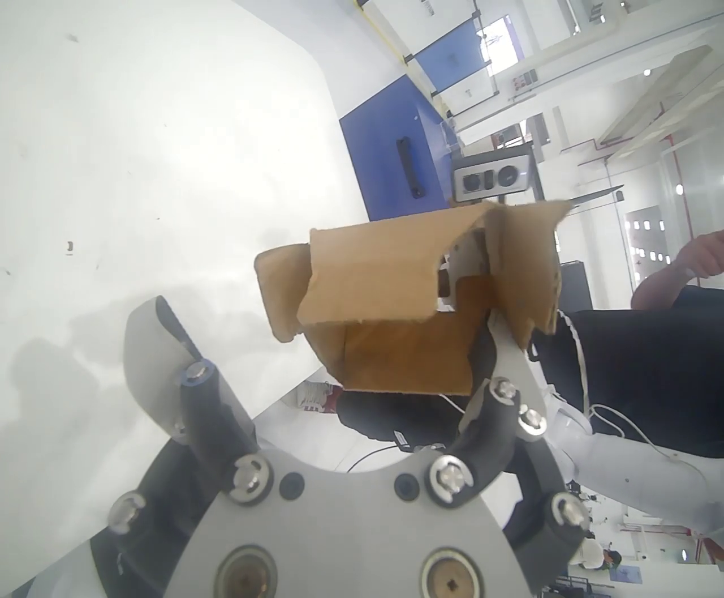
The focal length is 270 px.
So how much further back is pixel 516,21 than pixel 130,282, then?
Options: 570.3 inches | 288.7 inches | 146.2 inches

146.2 inches

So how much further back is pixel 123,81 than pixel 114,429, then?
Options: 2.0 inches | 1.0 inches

2.0 inches

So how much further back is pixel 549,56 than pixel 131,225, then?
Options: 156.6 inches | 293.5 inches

156.6 inches

